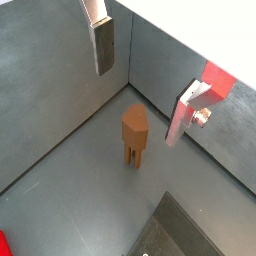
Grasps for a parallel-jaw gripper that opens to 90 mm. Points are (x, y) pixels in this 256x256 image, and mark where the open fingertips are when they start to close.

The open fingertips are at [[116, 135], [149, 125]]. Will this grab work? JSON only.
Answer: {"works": true}

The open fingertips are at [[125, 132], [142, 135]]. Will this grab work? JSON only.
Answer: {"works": false, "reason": "too_narrow"}

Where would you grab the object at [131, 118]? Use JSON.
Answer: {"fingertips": [[115, 131], [152, 135]]}

